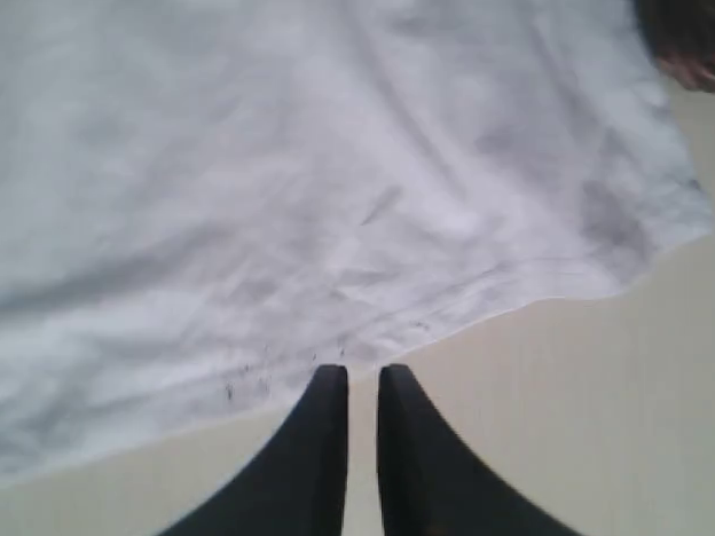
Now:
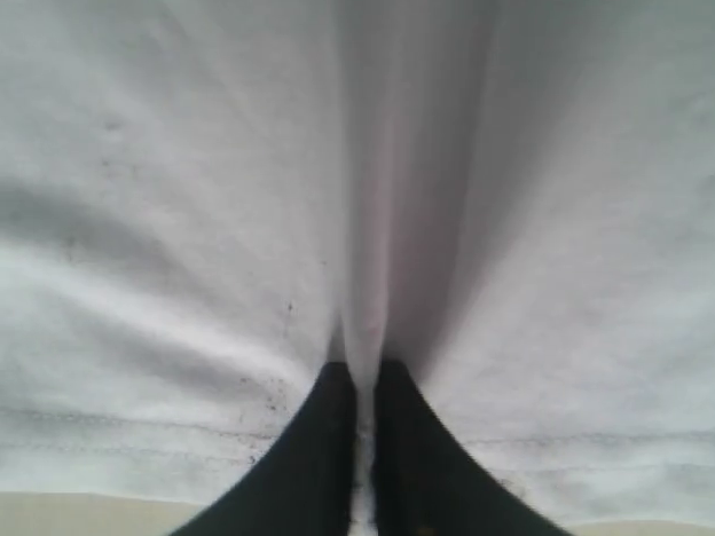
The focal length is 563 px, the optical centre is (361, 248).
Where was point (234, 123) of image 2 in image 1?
[164, 245]
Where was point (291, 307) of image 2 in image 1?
[211, 327]
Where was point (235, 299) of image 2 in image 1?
[181, 331]
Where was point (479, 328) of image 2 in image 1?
[304, 309]
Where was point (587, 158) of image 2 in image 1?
[326, 223]
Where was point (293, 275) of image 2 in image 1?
[209, 310]
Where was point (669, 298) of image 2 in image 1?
[378, 272]
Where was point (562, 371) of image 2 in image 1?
[346, 319]
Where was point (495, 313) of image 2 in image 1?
[309, 300]
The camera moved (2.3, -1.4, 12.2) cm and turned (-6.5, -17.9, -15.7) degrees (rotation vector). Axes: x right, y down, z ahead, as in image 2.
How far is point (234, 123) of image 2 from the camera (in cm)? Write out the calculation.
In image 1: (164, 245)
Lens distortion: small
With the camera's turn undone = (164, 245) rotated by (6.5, 17.9, 15.7) degrees = (361, 155)
Parallax in x = 361 - 234 = 127 px
Pixels from centre = 361 - 361 = 0 px
Depth = (focal length · move right - pixels from centre · move ahead) / parallax = (563 · 2.3 - 0 · 12.2) / 127 = (1294.9 - 0) / 127 = 1294.9 / 127 = 10.2 cm
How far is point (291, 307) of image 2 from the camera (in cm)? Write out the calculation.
In image 1: (211, 327)
Lens distortion: small
With the camera's turn undone = (211, 327) rotated by (6.5, 17.9, 15.7) degrees = (382, 243)
Parallax in x = 382 - 291 = 91 px
Pixels from centre = 382 - 361 = 21 px
Depth = (focal length · move right - pixels from centre · move ahead) / parallax = (563 · 2.3 - 21 · 12.2) / 91 = (1294.9 - 256.2) / 91 = 1038.7 / 91 = 11.4 cm
